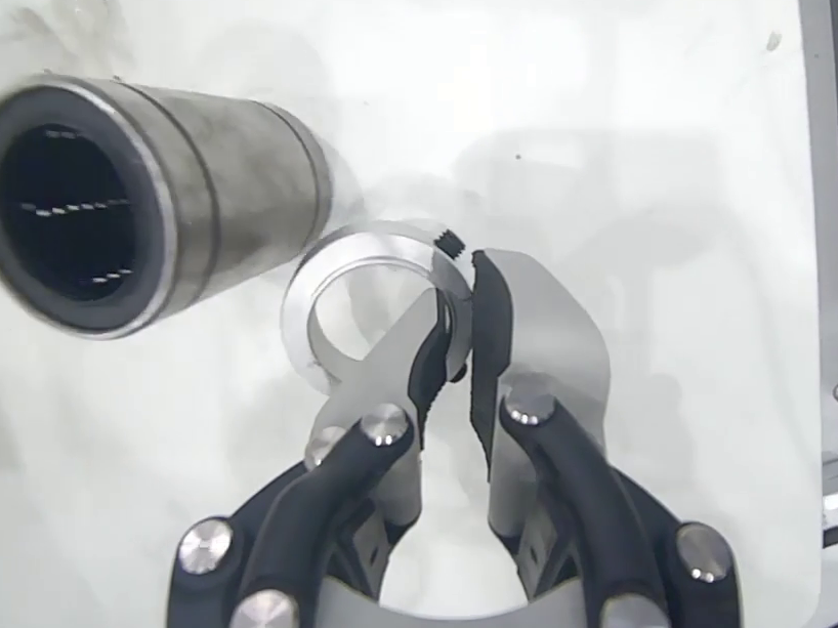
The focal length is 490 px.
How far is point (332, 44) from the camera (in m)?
0.14
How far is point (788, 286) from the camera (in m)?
0.13
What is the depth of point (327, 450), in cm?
8.2
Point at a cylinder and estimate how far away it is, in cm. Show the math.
Pixel: (88, 178)
Edges: (128, 333), (163, 89)
Size in the image = √((163 - 128)² + (333 - 89)²) = 246 px
True size ≈ 5.0 cm
Depth = focal length · true size / size in the image = 490 · 5.0 / 246 = 10.0 cm
